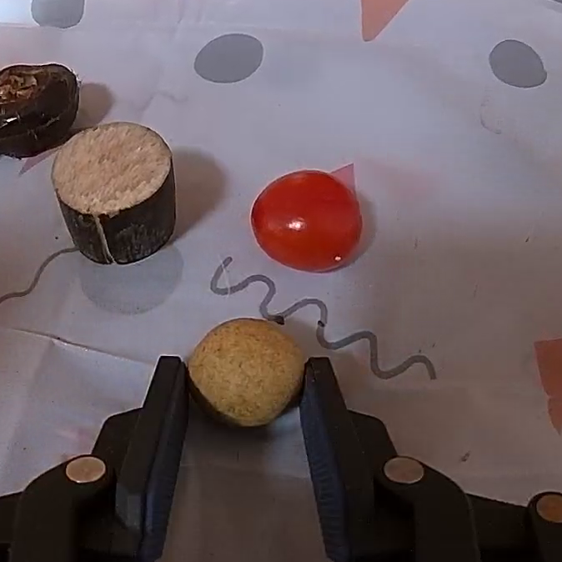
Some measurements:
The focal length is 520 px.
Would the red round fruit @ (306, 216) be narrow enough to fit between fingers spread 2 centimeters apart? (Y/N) N.
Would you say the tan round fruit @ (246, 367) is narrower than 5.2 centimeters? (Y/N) Y.
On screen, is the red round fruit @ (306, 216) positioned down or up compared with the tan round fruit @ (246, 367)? Up.
